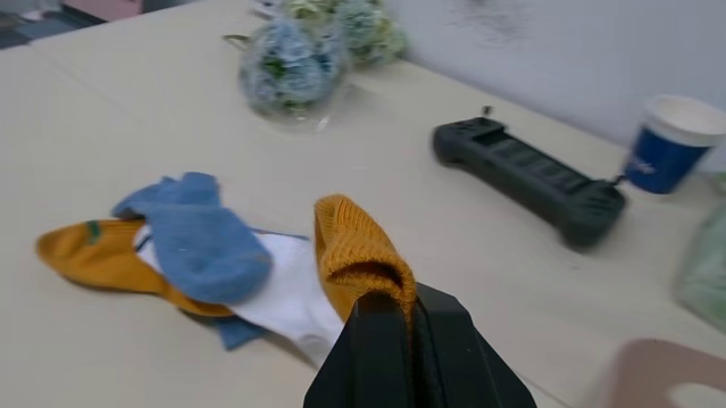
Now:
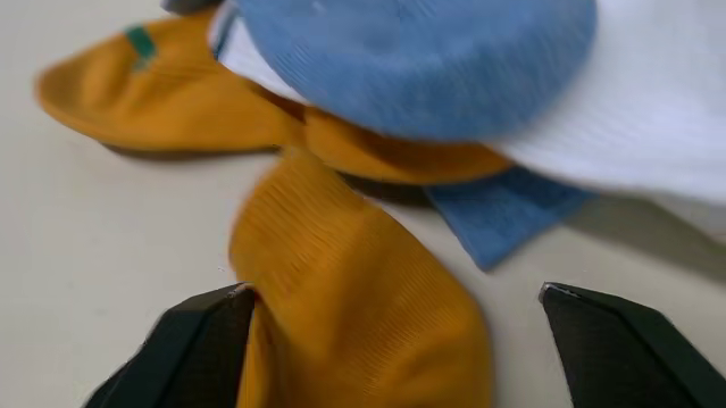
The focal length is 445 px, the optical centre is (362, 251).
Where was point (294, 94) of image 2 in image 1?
[166, 278]
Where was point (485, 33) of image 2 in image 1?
[231, 271]
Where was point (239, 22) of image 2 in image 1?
[151, 241]
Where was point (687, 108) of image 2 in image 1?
[298, 302]
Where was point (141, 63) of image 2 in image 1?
[92, 240]
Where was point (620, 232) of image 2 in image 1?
[278, 341]
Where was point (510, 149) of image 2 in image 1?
[234, 309]
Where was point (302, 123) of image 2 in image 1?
[167, 284]
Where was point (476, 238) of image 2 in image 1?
[226, 338]
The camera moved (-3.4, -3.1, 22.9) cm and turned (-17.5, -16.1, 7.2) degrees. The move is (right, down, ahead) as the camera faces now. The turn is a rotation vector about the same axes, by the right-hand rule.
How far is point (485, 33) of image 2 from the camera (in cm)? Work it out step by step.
Same point in image 1: (231, 271)
Lens distortion: small
Corrected for the turn = (231, 271) rotated by (17.5, 16.1, -7.2) degrees = (353, 142)
Parallax in x = 353 - 485 = -132 px
Pixels from centre = 353 - 362 = -9 px
Depth = (focal length · move right - pixels from centre · move ahead) / parallax = (445 · (-3.4) - (-9) · 22.9) / (-132) = (-1513 - (-206.1)) / (-132) = -1306.9 / (-132) = 9.9 cm
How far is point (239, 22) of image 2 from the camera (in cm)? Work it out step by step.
Same point in image 1: (151, 241)
Lens distortion: small
Corrected for the turn = (151, 241) rotated by (17.5, 16.1, -7.2) degrees = (276, 125)
Parallax in y = 125 - 22 = 103 px
Pixels from centre = 125 - 251 = -126 px
Depth = (focal length · move down - pixels from centre · move ahead) / parallax = (445 · (-3.1) - (-126) · 22.9) / 103 = (-1379.5 - (-2885.4)) / 103 = 1505.9 / 103 = 14.6 cm
